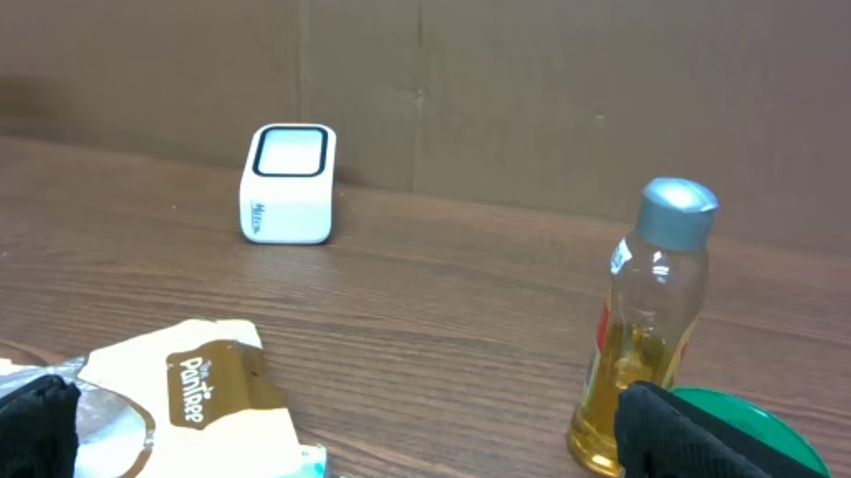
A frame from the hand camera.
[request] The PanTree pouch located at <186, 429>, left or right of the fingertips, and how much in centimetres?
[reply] 9.4 cm left.
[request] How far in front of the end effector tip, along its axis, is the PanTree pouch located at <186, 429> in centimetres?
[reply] 14.0 cm.
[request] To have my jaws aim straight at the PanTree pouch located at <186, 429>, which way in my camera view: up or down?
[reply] Down.
